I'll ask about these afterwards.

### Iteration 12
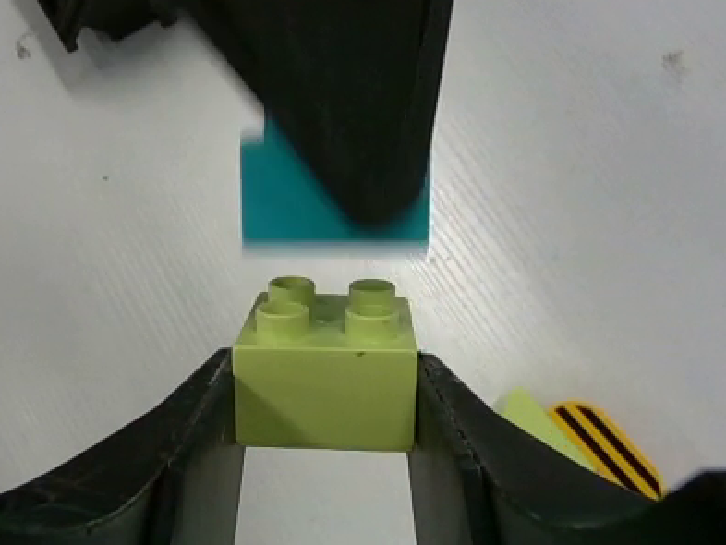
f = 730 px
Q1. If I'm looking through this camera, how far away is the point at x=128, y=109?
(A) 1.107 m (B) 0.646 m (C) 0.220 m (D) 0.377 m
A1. D

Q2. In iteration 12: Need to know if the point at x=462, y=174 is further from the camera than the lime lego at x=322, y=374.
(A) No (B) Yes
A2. B


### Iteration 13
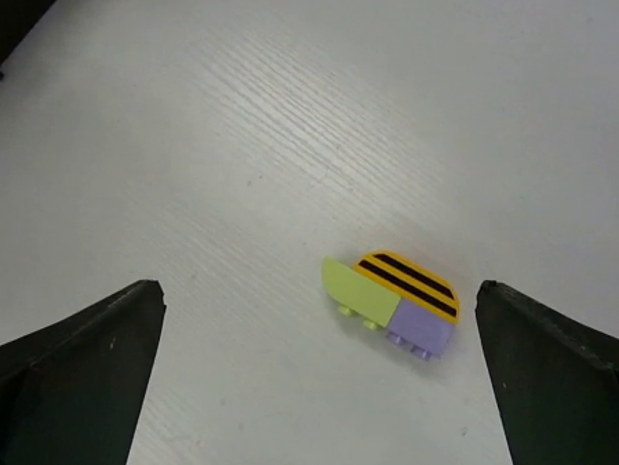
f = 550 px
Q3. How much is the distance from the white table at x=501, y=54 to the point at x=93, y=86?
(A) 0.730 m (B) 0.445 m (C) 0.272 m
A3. C

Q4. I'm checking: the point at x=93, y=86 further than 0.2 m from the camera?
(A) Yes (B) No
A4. A

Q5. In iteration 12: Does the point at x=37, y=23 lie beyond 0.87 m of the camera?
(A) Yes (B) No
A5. B

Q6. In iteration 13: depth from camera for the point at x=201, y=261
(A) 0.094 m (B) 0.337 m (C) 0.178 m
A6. B

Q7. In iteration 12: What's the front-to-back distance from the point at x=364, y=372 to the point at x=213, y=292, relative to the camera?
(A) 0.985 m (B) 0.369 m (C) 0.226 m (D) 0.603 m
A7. C

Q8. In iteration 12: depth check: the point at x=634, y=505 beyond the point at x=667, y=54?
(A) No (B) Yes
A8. A

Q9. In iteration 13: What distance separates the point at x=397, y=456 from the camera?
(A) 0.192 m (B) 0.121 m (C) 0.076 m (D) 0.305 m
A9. D

